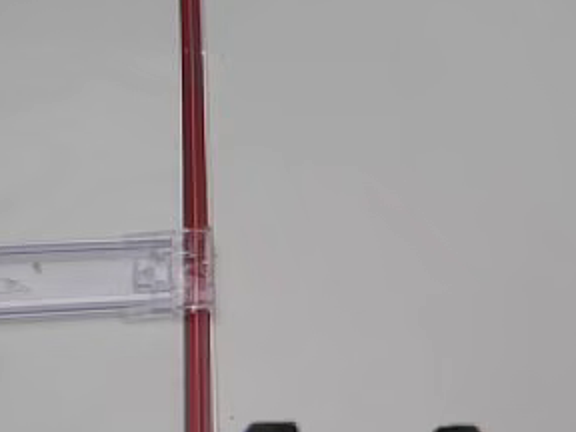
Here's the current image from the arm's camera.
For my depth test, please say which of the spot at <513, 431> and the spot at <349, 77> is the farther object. spot at <349, 77>
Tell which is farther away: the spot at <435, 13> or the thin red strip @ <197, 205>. spot at <435, 13>
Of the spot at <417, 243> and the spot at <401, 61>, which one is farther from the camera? spot at <401, 61>
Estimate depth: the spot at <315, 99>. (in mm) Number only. 472
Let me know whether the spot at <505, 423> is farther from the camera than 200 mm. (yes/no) yes
